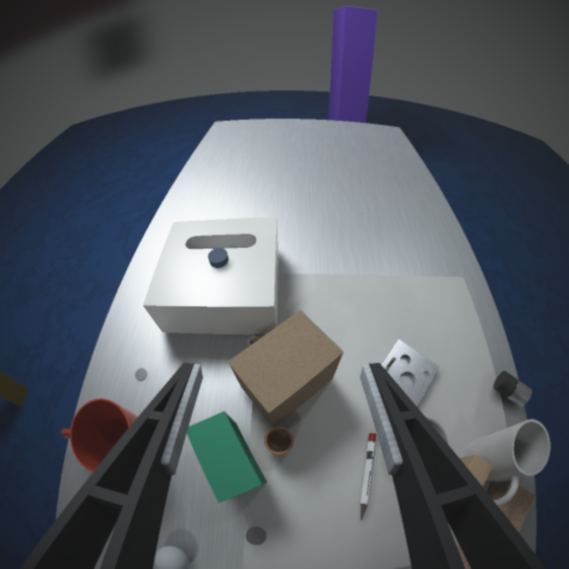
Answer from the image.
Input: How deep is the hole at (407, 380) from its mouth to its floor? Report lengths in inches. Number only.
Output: 0.3
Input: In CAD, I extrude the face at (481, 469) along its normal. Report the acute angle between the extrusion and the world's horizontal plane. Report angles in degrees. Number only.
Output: 90
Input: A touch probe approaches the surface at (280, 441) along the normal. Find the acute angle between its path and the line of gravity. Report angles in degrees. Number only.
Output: 0
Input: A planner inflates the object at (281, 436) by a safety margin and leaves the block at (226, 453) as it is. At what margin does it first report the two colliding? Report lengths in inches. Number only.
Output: 0.8
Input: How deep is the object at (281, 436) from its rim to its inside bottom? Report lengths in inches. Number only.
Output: 1.0
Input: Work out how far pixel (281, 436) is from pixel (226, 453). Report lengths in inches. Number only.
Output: 3.6
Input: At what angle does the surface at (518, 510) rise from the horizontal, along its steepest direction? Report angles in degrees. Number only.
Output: 0
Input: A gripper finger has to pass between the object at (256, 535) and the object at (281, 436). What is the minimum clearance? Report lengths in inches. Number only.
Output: 3.9
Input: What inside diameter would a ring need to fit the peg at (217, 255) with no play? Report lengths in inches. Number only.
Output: 1.2
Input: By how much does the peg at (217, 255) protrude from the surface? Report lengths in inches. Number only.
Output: 0.5
